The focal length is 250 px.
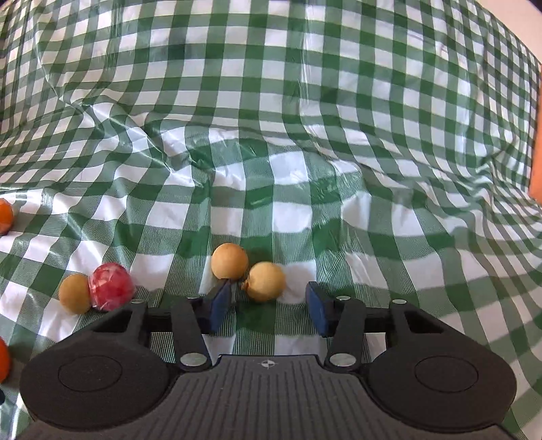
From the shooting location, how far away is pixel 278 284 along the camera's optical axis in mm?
153

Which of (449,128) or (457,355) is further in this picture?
(449,128)

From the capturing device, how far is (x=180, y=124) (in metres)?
0.265

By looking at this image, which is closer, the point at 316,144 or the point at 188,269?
the point at 188,269

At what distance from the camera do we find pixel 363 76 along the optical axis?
1.089 feet

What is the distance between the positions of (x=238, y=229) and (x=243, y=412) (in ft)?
0.538

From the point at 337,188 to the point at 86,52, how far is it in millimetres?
473

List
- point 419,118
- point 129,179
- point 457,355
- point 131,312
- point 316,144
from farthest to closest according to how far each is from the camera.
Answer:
point 419,118, point 316,144, point 129,179, point 131,312, point 457,355

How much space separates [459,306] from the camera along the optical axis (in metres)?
0.143

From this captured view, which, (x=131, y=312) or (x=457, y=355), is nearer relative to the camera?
(x=457, y=355)

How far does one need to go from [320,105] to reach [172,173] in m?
0.241

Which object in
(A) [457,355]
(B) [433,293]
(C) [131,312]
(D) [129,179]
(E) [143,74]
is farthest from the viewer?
(E) [143,74]

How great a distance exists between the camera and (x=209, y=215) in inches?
8.09

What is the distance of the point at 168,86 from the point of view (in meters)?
0.316

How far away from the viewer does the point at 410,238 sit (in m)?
0.191

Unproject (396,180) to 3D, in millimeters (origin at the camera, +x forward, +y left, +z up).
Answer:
(250, -138, 50)

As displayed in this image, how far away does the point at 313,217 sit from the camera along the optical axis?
0.632ft

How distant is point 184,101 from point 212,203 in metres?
0.201

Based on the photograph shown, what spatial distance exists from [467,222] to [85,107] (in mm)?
503

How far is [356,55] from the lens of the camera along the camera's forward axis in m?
0.317

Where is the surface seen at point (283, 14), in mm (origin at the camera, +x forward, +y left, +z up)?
(289, -22, 330)

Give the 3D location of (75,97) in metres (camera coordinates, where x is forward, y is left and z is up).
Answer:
(0.261, 0.294, 0.196)

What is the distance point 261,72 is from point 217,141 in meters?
0.168
